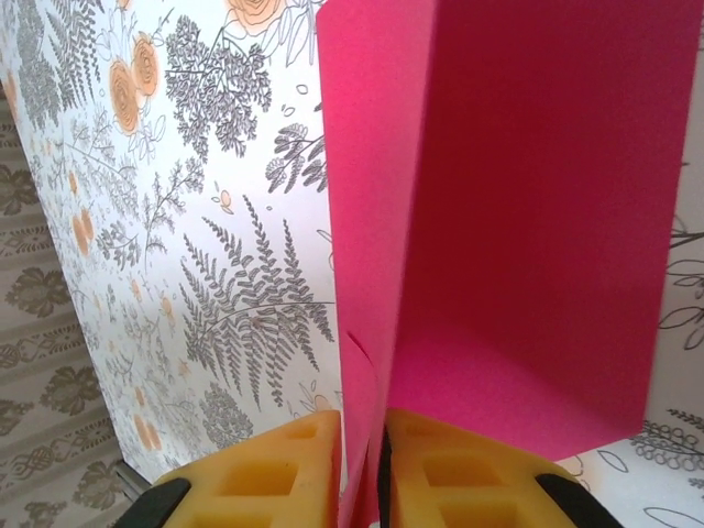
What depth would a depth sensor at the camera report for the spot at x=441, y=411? Roughly 10.8 cm.
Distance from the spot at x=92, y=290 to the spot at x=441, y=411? Roughly 42.9 cm.
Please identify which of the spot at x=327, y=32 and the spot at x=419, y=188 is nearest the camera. The spot at x=419, y=188.
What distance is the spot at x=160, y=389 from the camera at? Roughly 34.6 cm.
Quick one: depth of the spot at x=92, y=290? Roughly 42.8 cm.
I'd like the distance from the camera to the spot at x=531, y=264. Roughly 8.5 cm.
